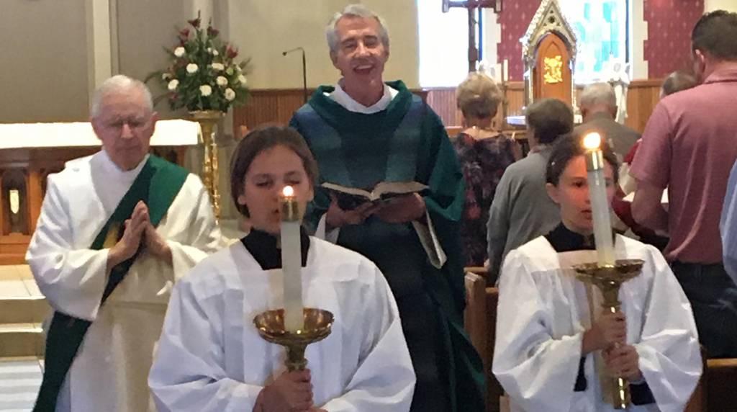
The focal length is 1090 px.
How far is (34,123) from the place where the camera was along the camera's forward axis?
911 cm

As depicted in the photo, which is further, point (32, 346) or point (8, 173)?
point (8, 173)

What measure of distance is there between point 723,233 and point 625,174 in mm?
2078

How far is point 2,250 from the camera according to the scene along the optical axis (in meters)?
8.54

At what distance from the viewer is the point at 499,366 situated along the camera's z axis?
2.73m

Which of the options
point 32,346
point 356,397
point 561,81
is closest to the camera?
point 356,397

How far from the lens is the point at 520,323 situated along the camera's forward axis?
2.71 meters

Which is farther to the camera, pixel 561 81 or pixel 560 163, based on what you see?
pixel 561 81

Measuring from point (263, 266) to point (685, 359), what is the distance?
42.1 inches

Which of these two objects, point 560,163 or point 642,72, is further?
point 642,72

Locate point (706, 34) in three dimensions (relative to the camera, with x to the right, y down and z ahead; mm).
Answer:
(1120, -566, 3617)

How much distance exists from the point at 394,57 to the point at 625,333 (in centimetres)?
866

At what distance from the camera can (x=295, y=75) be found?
1077cm

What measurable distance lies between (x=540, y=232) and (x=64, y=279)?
6.60ft

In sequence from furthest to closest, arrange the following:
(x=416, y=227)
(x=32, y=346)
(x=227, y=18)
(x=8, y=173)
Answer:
(x=227, y=18), (x=8, y=173), (x=32, y=346), (x=416, y=227)

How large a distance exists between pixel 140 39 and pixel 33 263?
713 cm

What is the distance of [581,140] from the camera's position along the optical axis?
2799mm

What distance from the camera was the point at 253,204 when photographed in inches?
99.2

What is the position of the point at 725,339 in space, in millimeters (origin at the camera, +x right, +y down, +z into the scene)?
(1163, 435, 3559)

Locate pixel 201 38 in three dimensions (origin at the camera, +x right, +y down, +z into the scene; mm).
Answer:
(-1460, -1460, 9523)

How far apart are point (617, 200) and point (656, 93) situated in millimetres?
12790

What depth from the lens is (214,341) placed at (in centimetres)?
247

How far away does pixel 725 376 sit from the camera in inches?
120
